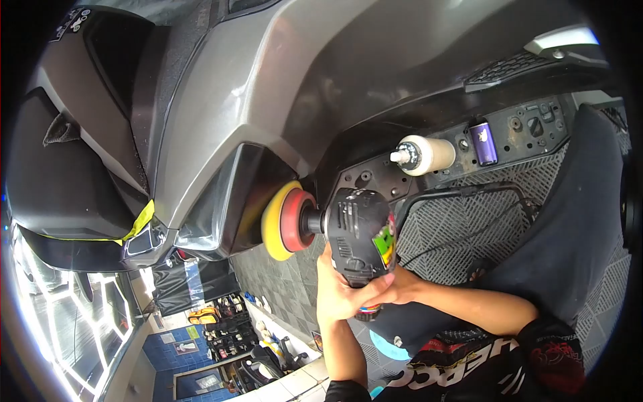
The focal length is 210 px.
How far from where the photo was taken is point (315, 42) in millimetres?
116

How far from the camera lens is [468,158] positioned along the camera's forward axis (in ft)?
1.068

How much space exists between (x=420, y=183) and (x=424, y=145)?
0.494ft

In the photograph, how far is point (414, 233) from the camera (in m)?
0.736

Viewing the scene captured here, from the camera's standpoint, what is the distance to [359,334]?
1027 millimetres

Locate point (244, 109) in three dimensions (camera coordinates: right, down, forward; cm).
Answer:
(-5.4, -6.4, 12.6)

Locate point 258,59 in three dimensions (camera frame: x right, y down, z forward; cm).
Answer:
(-4.3, -9.5, 10.9)

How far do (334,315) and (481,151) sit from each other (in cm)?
38.1

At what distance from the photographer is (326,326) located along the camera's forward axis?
266mm

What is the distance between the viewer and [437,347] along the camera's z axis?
0.265 metres

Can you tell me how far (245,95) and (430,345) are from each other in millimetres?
447

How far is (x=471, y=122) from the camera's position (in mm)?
291

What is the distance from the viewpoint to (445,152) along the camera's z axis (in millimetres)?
306

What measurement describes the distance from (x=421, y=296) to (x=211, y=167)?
31.7cm

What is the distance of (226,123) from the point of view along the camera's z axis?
131 millimetres

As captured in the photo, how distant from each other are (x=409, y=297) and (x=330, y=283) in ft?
0.412

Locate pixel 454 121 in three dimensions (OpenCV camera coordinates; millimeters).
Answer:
(242, -146, 302)
